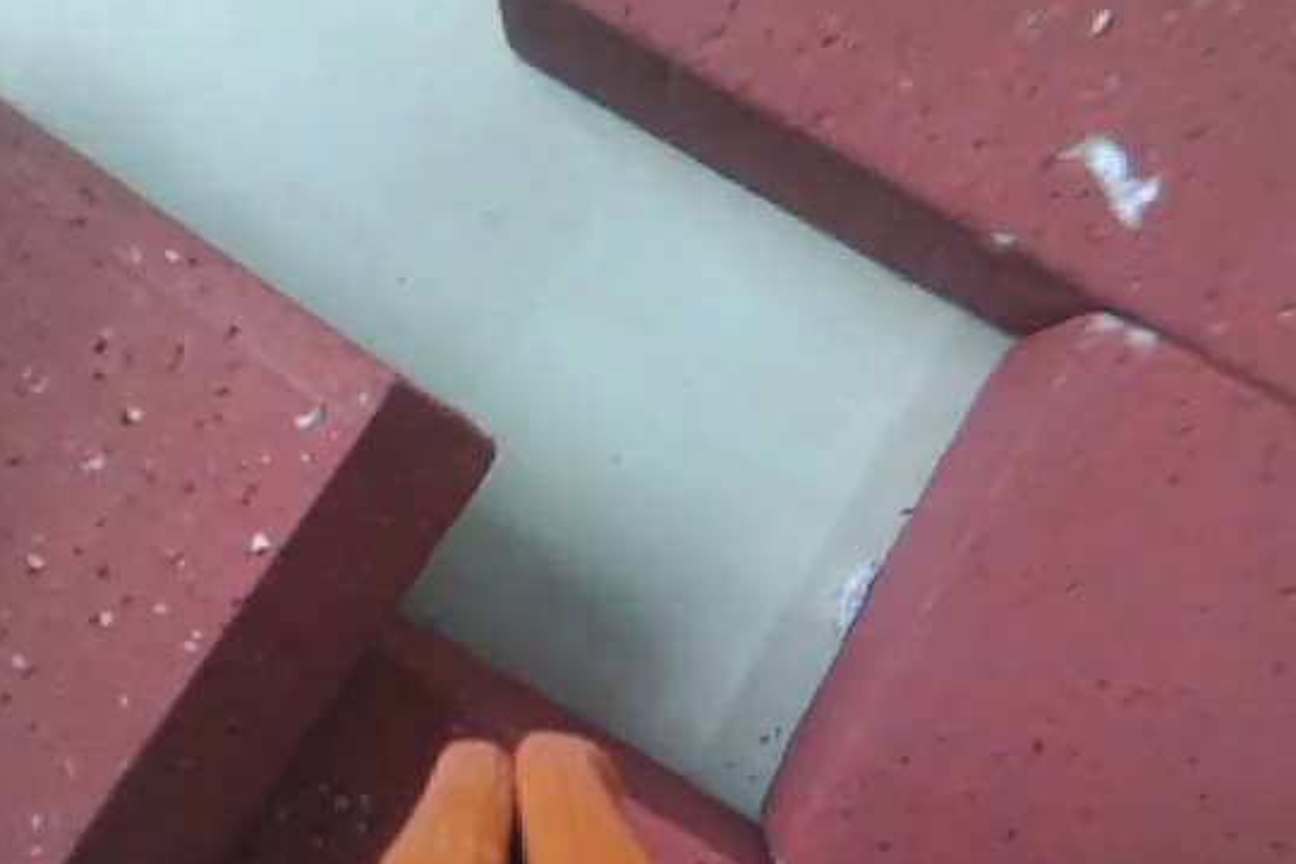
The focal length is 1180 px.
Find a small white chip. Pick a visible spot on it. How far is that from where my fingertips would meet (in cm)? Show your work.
Where the fingertips would meet: at (519, 827), depth ≈ 12.0 cm
Small white chip: at (1110, 171), depth ≈ 20.7 cm
Ahead = object depth − fingertip depth = 20.7 − 12.0 = 8.7 cm
Right of the fingertips ≈ 10.2 cm
Down from the fingertips ≈ -9.1 cm
Distance = √(ahead² + right² + down²) = √(8.7² + 10.2² + (-9.1)²) = 16.2 cm
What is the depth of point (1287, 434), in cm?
21.0
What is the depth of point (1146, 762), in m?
0.21
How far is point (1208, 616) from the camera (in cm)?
21.0
